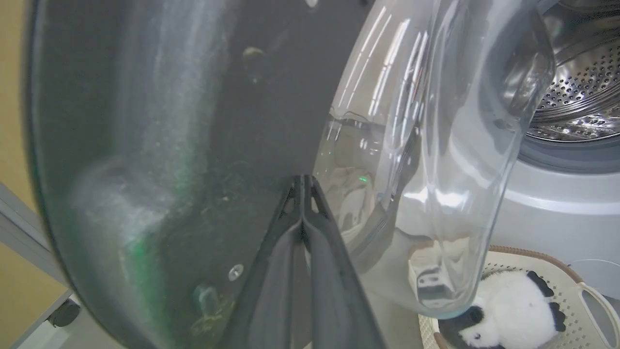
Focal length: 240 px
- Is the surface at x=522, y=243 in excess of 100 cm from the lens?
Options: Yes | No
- No
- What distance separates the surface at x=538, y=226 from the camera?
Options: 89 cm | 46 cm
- 46 cm
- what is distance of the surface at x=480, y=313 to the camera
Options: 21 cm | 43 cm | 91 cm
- 43 cm
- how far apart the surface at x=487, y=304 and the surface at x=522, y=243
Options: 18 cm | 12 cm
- 18 cm
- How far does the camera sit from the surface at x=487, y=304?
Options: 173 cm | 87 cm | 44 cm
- 44 cm
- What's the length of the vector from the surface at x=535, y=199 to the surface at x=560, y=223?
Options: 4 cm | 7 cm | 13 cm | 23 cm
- 7 cm
